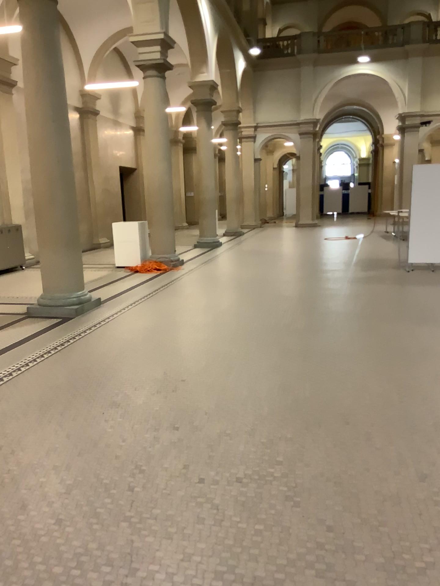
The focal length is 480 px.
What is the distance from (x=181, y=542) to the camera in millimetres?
2143

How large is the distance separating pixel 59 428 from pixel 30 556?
120 centimetres

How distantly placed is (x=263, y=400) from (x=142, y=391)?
972 millimetres

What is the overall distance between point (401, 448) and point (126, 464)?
1599mm

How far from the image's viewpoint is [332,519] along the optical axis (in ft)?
7.36

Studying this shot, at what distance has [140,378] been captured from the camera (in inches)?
162

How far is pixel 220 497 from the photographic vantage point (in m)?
2.44

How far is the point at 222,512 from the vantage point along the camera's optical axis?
2.33 meters

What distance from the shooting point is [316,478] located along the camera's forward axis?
2562 millimetres

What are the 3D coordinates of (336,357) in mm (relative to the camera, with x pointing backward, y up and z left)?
(-4414, -643, -1074)

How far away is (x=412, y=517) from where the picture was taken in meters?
2.25

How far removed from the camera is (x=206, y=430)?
315 centimetres

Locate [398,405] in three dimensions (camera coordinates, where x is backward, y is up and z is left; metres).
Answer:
(-3.40, -0.83, -1.26)

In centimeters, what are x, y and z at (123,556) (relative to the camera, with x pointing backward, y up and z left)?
(-207, -115, 41)

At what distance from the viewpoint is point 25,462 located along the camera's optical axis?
2826 mm

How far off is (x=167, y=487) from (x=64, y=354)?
257 centimetres
